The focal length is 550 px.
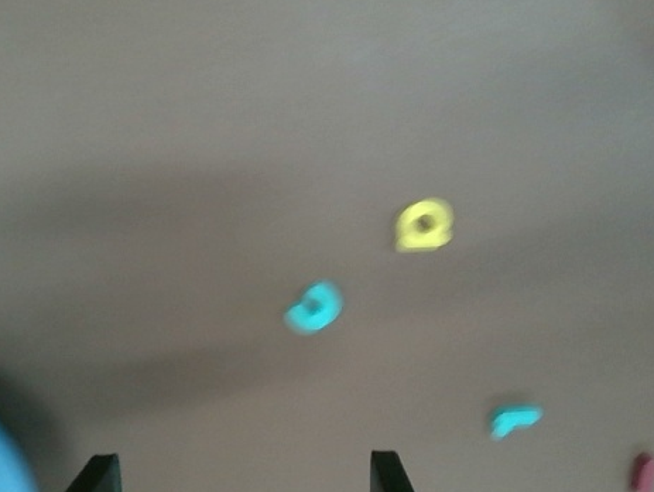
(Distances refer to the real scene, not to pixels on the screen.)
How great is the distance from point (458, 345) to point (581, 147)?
0.13m

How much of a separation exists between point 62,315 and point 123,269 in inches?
1.68

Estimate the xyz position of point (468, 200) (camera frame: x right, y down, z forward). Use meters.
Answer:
(0.075, -0.024, 0.303)

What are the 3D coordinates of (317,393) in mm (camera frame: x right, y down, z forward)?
(-6, 86, 316)

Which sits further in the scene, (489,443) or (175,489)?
(489,443)

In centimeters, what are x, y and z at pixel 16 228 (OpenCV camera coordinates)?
(-15.9, -0.9, 26.7)

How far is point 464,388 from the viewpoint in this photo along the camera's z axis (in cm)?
33.0

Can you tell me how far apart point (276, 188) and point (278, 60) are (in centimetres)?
6.3

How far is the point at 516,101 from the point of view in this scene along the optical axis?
29.4cm

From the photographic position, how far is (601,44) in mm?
294

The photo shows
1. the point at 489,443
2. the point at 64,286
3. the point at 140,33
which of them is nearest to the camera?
the point at 140,33

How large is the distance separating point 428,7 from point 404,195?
0.303 feet

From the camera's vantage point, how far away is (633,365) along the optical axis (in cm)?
34.4

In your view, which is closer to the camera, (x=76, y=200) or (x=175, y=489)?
(x=76, y=200)

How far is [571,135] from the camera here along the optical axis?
0.30 m

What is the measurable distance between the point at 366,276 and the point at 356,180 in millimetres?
53

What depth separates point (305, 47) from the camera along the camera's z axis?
271mm

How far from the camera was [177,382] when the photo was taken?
300mm

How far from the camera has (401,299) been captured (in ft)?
1.02

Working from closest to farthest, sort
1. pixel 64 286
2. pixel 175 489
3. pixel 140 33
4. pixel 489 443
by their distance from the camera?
pixel 140 33 → pixel 64 286 → pixel 175 489 → pixel 489 443

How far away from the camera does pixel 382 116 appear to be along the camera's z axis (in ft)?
0.93

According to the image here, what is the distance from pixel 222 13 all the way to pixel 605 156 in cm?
21.4
